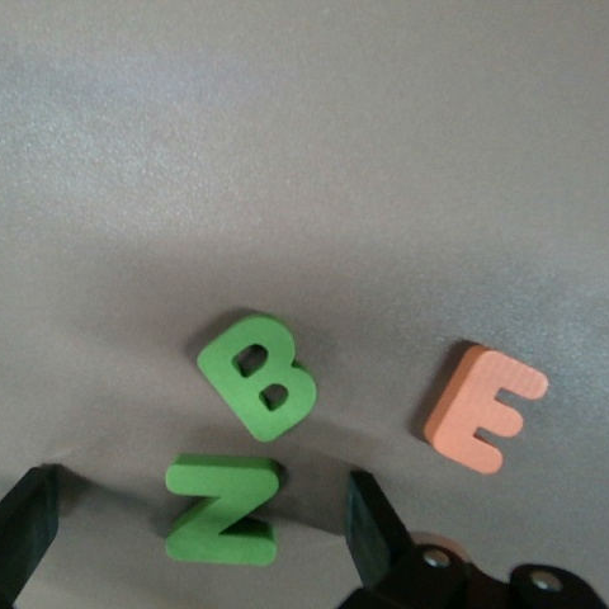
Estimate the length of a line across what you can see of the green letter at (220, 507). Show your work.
Real span ≈ 3.1 cm
Opposite edges: (218, 564), (223, 457)
Span in pixels = √((223 − 218)² + (564 − 457)²) = 107 px
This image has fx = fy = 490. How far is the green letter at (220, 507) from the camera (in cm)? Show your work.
Distance from the camera = focal length × real span / span in pixels = 490 × 3.1 / 107 = 14.2 cm
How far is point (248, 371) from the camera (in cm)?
13.5
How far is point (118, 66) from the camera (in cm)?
12.8
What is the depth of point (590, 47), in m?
0.123
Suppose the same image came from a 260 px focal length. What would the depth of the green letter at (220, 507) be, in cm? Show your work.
Distance from the camera = focal length × real span / span in pixels = 260 × 3.1 / 107 = 7.5 cm
